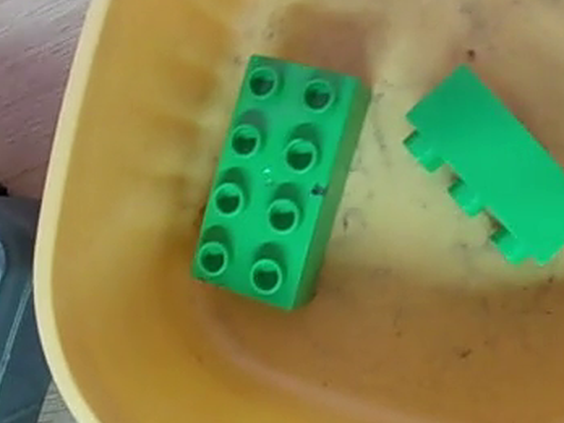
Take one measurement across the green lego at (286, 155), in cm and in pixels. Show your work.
Real span ≈ 6.2 cm
Edge pixels: (246, 295), (312, 68)
Span in the image = √((312 - 246)² + (295 - 68)²) = 236 px
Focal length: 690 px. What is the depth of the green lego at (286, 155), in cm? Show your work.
Distance = focal length · real span / span in the image = 690 · 6.2 / 236 = 18.1 cm
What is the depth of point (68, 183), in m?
0.140
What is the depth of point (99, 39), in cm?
13.3
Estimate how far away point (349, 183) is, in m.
0.192
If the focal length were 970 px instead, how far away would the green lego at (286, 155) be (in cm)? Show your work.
Distance = focal length · real span / span in the image = 970 · 6.2 / 236 = 25.5 cm
